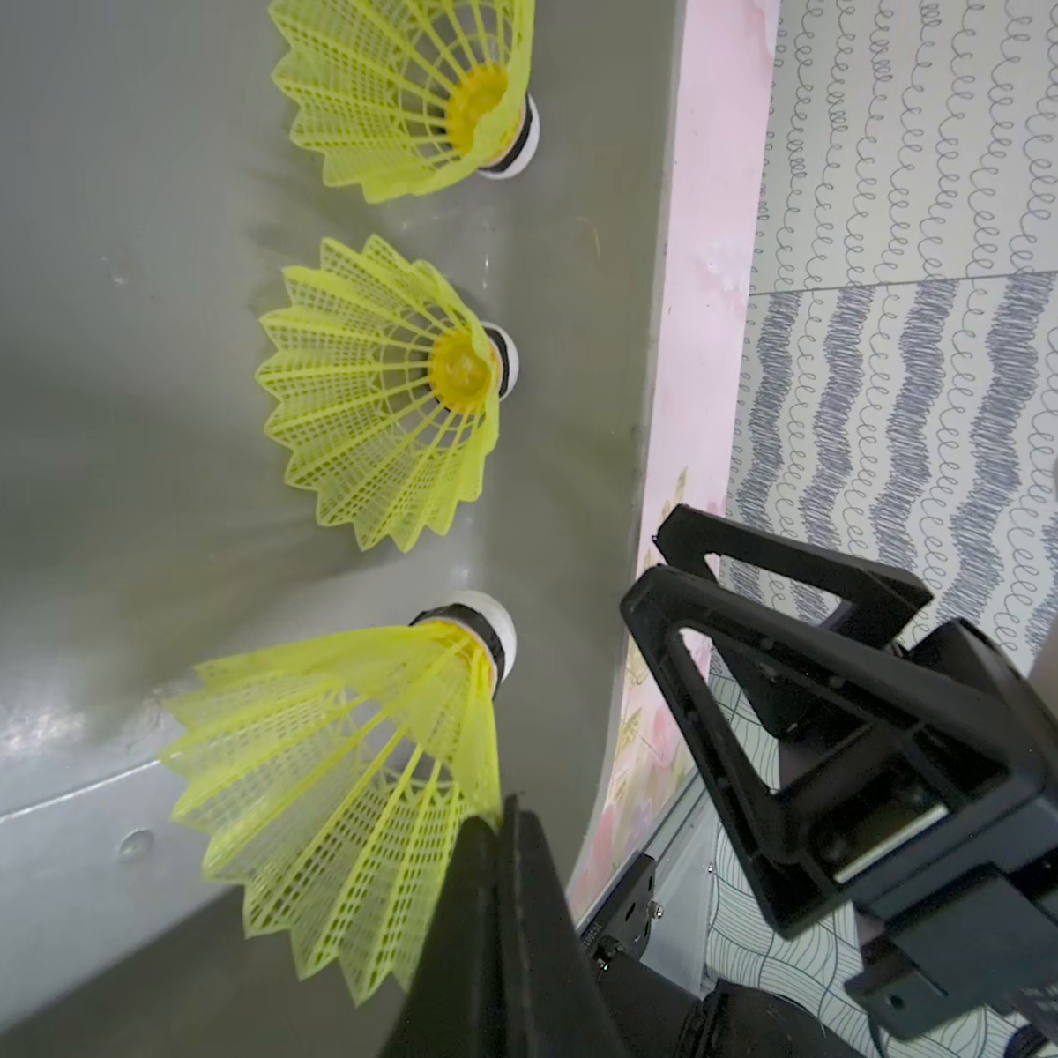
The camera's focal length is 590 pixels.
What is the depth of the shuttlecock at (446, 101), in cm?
15.0
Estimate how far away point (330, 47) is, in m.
0.142
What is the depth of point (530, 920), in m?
0.072
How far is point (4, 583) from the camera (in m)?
0.109
